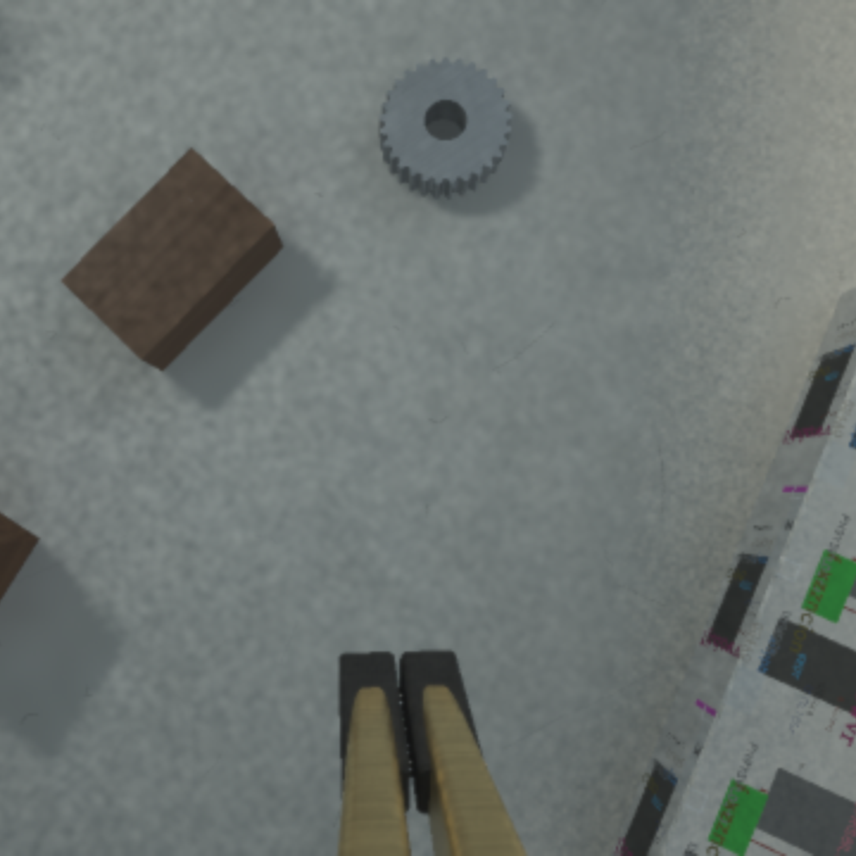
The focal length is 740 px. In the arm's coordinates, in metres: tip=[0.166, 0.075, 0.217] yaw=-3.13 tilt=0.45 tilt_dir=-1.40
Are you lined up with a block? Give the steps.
Block: at (174, 260)
Spot straight below the gripper: (390, 581)
Gap right in the image ~ -0.062 m
Gap up in the image ~ 0.098 m
Image right, in the arm's axes = (cos(yaw), sin(yaw)) = (cos(-3.13), sin(-3.13)) = (-1.000, -0.012)
Image up, in the arm's axes = (-sin(yaw), cos(yaw)) = (0.012, -1.000)
Move = gap right * image right + gap up * image up = -0.062 * (-1.000, -0.012) + 0.098 * (0.012, -1.000) = (0.063, -0.097) m
Target = tip + move = (0.166, 0.075) + (0.063, -0.097) = (0.229, -0.022) m
Distance to move = sqrt(0.063**2 + (-0.097)**2) = 0.116 m
Lined up (within 0.02 m)? 0.116 >= 0.02, so no
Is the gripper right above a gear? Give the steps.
Gear: at (450, 103)
Spot straight below the gripper: (390, 581)
Gap right in the image ~ 0.023 m
Gap up in the image ~ 0.149 m
Image right, in the arm's axes = (cos(yaw), sin(yaw)) = (cos(-3.13), sin(-3.13)) = (-1.000, -0.012)
Image up, in the arm's axes = (-sin(yaw), cos(yaw)) = (0.012, -1.000)
Move = gap right * image right + gap up * image up = 0.023 * (-1.000, -0.012) + 0.149 * (0.012, -1.000) = (-0.021, -0.149) m
Target = tip + move = (0.166, 0.075) + (-0.021, -0.149) = (0.145, -0.074) m
Distance to move = sqrt((-0.021)**2 + (-0.149)**2) = 0.150 m
Lined up (within 0.02 m)? 0.150 >= 0.02, so no
